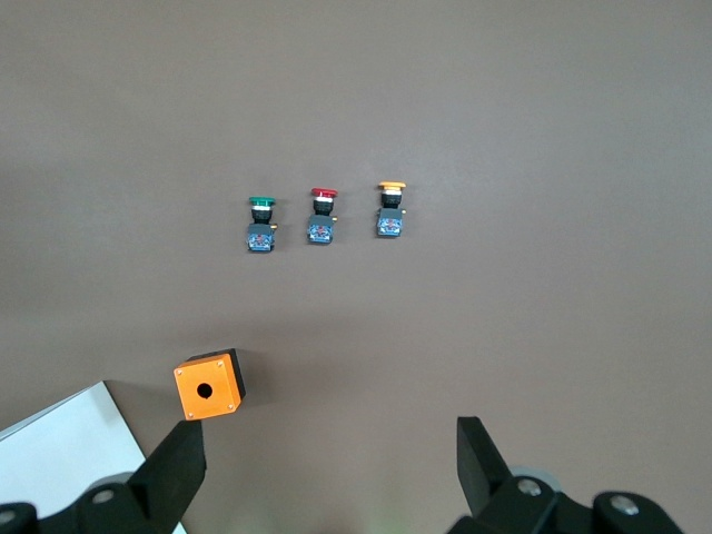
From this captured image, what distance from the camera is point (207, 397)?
23.74 inches

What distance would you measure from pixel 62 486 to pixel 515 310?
0.638 m

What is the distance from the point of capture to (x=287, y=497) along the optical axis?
679 mm

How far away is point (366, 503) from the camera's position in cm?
68.2

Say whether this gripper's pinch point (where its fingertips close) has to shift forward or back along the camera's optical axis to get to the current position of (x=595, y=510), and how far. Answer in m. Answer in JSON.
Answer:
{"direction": "back", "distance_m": 0.065}

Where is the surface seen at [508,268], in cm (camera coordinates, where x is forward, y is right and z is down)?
(65.4, 22.9, 0.0)

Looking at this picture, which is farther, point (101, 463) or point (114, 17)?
point (114, 17)

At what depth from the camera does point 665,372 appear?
670mm

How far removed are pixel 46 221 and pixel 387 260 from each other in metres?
0.515

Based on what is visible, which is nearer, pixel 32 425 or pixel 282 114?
pixel 32 425

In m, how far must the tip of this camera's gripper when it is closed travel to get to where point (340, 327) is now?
0.495

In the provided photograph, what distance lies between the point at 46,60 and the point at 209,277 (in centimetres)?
39.1

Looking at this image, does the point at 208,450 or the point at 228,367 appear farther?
the point at 208,450

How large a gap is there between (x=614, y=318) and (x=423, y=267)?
310 millimetres

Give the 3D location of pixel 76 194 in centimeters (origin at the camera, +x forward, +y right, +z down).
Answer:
(63.6, -42.1, -11.1)

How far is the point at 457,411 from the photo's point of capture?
67.1 cm

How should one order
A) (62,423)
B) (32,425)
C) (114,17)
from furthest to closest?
(114,17)
(62,423)
(32,425)

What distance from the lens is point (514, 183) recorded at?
643 millimetres

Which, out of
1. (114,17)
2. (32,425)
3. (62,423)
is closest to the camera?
(32,425)

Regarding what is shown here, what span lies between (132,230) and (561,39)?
0.695 m

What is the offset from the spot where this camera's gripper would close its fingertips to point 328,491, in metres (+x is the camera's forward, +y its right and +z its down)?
(0.515, -0.036, 0.293)

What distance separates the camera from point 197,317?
0.654 meters

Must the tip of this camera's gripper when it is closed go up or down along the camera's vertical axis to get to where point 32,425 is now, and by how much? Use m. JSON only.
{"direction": "down", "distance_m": 0.124}

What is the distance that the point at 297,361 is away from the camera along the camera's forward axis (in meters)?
0.661

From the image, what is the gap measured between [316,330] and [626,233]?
49.7cm

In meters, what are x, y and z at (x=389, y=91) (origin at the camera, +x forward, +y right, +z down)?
(0.630, 0.046, -0.260)

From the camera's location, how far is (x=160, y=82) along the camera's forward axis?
0.624m
